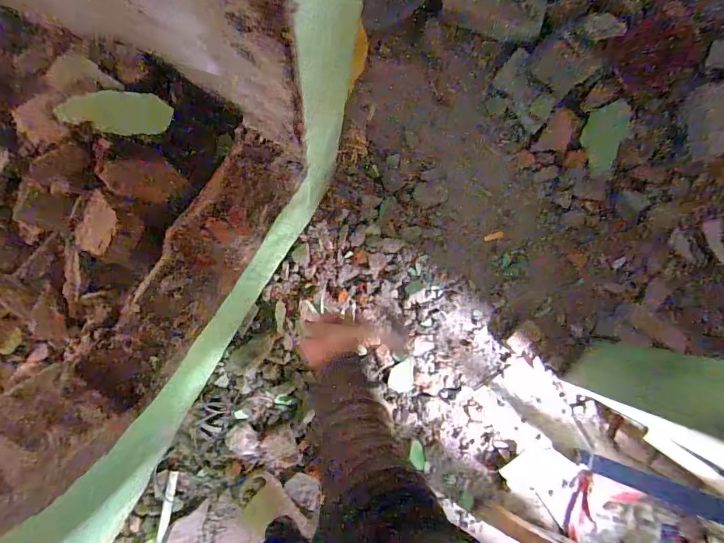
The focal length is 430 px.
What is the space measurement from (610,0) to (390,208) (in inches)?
31.51

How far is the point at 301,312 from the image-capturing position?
3.856 ft

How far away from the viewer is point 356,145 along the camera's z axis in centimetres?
126.6

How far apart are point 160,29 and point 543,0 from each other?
992mm

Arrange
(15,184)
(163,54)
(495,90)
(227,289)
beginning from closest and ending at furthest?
(227,289) → (163,54) → (15,184) → (495,90)

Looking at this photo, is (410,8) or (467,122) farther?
(467,122)

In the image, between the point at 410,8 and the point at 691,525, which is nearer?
the point at 410,8

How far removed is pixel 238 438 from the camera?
1191 mm

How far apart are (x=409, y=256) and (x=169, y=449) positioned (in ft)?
2.807

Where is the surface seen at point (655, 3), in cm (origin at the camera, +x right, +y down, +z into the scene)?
(74.9, -68.4, 111.4)

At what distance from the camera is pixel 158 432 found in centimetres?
114.7

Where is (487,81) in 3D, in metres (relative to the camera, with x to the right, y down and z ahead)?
(0.367, -0.555, 1.270)

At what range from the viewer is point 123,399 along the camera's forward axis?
2.096 ft

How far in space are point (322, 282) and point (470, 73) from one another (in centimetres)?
73.5

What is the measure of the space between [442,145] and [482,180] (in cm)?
16.5

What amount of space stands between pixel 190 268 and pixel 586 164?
1176mm

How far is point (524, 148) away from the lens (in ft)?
4.393

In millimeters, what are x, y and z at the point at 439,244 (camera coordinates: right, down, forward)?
(234, -82, 1317)

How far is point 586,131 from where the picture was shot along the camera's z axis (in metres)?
1.305

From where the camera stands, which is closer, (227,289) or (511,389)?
(227,289)

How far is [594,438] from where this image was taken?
1.393 m

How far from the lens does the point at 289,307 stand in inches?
46.21

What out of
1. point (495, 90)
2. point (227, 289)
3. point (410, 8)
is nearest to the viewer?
point (227, 289)
